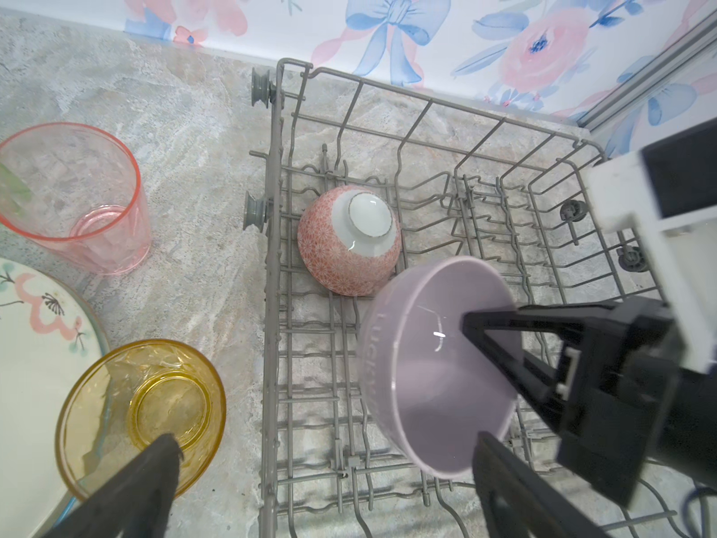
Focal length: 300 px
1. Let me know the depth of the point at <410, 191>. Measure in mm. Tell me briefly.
From the lens, the point at <410, 191> is about 415mm away.
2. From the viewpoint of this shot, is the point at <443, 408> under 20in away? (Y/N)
Y.
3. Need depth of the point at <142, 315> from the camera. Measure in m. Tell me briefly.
Looking through the camera, the point at <142, 315> is about 0.243m away.
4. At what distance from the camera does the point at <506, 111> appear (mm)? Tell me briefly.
Measured from the camera, the point at <506, 111> is 599mm away.
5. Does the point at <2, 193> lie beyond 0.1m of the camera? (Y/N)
Y.
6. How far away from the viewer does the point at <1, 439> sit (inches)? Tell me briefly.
Seen from the camera, the point at <1, 439> lies at a depth of 6.4in.
